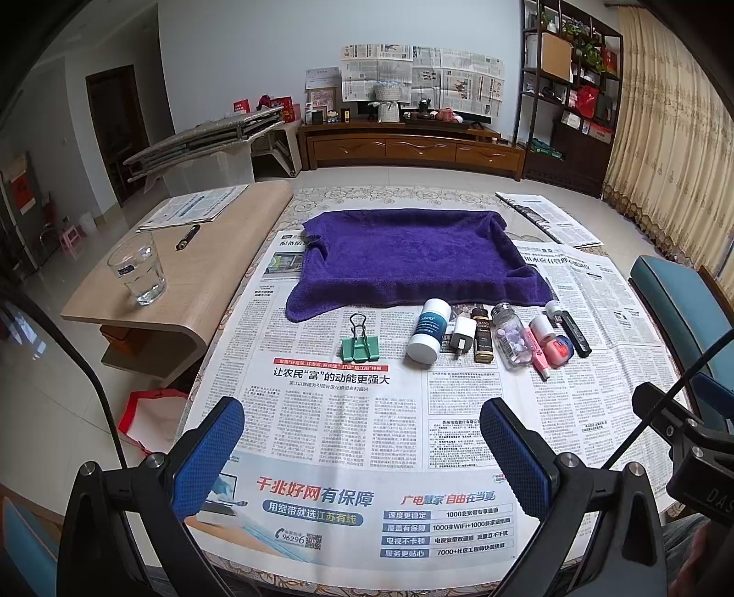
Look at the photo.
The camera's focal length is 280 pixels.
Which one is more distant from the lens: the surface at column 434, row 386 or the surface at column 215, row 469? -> The surface at column 434, row 386.
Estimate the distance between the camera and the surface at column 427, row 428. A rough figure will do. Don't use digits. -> Twenty-six centimetres.
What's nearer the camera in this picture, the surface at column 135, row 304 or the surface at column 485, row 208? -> The surface at column 135, row 304.
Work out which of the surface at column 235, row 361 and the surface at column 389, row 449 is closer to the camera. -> The surface at column 389, row 449.
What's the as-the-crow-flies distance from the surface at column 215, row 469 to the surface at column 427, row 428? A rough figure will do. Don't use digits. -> Twenty-three centimetres.
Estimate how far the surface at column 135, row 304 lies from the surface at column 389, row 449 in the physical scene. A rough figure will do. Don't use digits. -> Forty-two centimetres.
